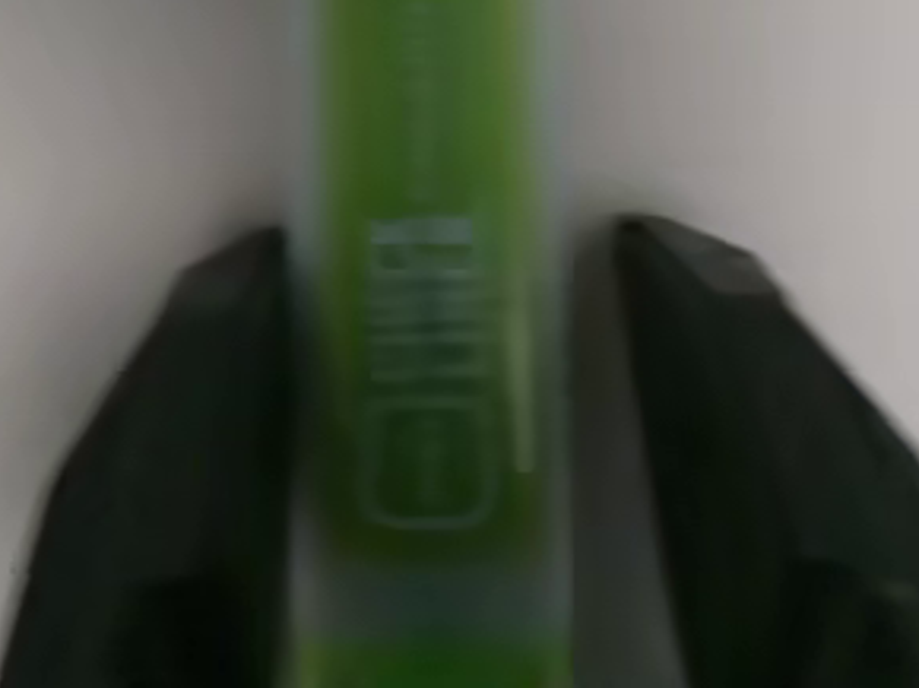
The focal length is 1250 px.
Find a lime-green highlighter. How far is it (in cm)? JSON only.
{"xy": [429, 597], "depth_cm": 10.4}
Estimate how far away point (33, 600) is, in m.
0.08
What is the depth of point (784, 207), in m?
0.11
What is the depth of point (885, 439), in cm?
8.4
